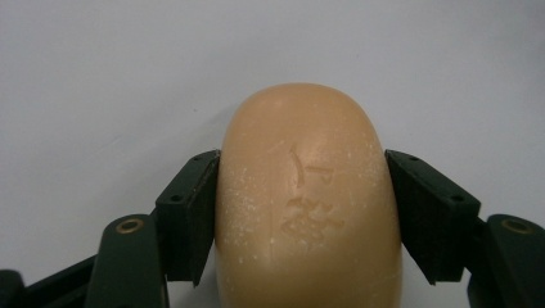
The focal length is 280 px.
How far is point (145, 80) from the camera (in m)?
0.139
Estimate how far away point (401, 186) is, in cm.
8.3
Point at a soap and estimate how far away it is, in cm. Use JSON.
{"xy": [309, 243], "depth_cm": 6.9}
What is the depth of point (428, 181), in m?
0.074
